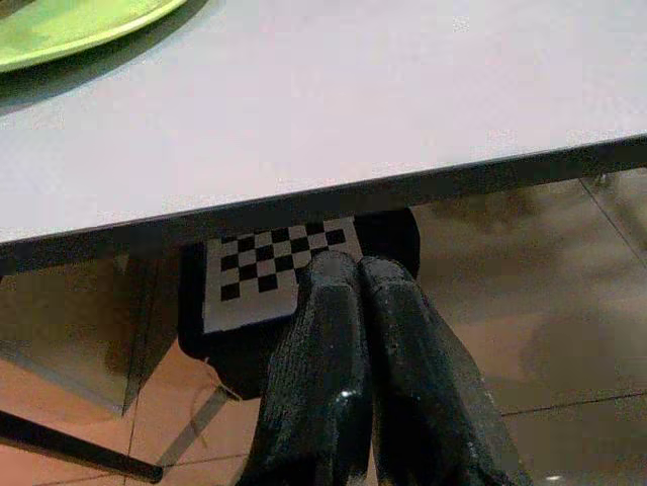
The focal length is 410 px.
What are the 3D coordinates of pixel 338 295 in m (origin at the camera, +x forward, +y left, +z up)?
(0.072, -0.003, -0.010)

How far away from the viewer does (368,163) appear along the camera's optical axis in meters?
0.141

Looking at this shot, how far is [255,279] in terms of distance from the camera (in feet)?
2.177

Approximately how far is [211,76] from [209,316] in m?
0.504

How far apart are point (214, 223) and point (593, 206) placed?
106.9 centimetres

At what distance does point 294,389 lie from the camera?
59 mm

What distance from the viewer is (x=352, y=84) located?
0.166 m

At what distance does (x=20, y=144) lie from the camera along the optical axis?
0.572 ft

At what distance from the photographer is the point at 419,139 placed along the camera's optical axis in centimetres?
14.5

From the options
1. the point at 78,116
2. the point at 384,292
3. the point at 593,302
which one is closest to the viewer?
the point at 384,292

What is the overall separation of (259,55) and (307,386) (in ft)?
0.548

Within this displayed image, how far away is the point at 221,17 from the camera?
20.7 cm

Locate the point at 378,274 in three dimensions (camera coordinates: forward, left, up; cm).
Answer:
(8.5, -1.2, -0.8)

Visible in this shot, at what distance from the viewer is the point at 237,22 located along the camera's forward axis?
0.667ft

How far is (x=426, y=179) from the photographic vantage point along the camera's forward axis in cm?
14.2

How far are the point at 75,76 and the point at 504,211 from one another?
38.71 inches

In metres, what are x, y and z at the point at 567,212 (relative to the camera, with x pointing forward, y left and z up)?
(0.960, -0.595, 0.058)

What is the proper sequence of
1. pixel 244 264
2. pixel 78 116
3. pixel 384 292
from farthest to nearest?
pixel 244 264
pixel 78 116
pixel 384 292

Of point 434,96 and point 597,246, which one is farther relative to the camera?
point 597,246

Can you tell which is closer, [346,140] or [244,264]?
[346,140]

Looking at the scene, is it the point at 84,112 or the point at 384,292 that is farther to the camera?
the point at 84,112

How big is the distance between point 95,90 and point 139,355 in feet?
2.764

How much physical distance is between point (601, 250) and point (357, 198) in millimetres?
958
